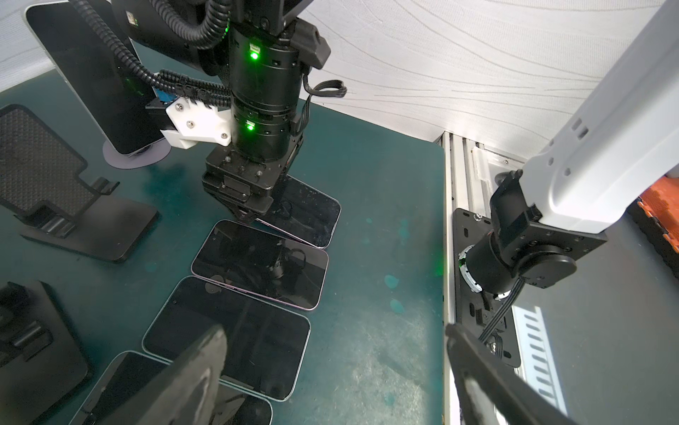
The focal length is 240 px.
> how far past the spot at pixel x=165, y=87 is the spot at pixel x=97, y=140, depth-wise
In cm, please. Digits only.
13.0
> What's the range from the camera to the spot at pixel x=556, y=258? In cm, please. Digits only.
20.8
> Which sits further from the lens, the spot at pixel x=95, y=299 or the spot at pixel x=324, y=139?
spot at pixel x=324, y=139
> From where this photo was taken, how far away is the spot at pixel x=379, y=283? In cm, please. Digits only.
29.8
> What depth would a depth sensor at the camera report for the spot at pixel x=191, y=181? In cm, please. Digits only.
33.6
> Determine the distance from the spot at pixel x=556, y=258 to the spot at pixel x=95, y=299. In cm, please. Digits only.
43.7
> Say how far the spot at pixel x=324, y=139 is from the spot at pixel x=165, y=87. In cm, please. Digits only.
25.7
